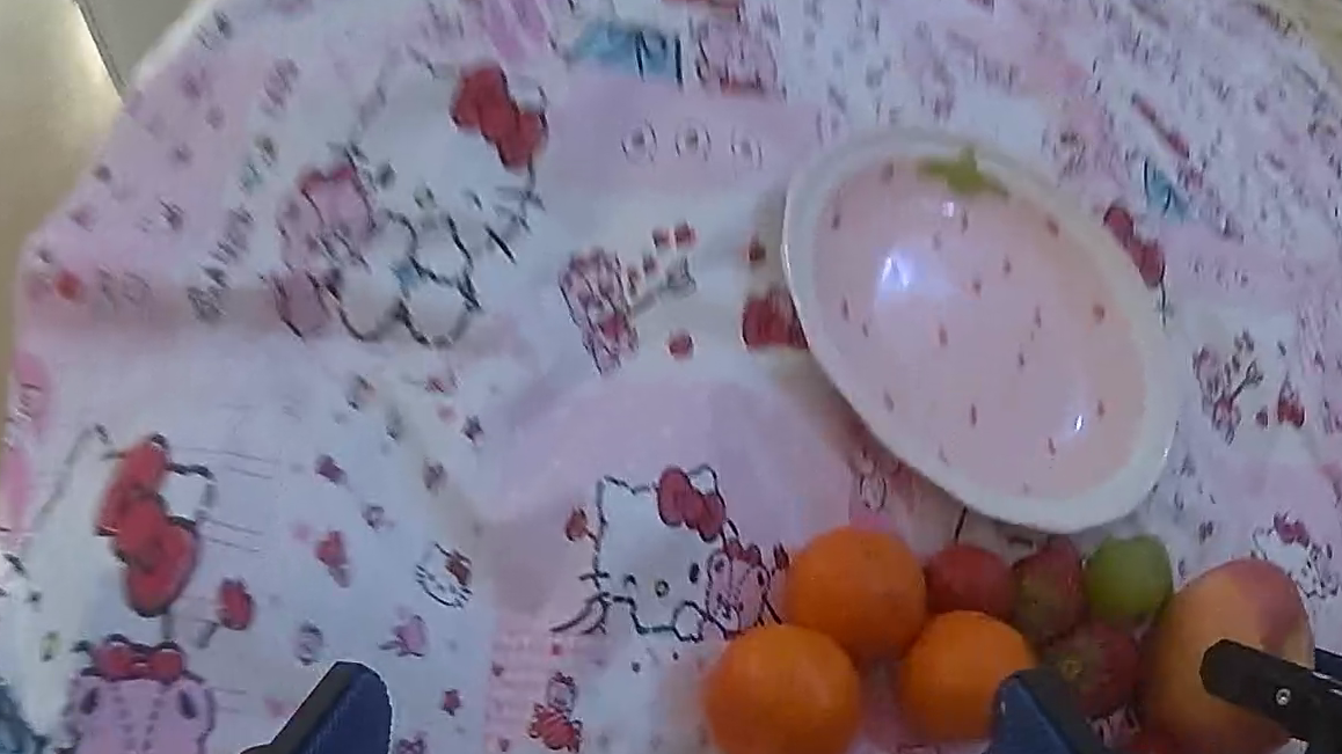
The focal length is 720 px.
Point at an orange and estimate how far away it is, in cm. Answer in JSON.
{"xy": [778, 689], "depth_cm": 17.7}
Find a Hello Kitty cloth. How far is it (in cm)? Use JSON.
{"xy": [410, 350], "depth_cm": 21.9}
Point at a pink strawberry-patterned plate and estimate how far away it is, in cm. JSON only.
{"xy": [977, 313], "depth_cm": 29.6}
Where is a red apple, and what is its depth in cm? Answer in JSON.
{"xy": [1248, 601], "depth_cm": 19.5}
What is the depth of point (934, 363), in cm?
28.0
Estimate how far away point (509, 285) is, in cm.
24.3
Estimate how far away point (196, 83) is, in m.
0.221
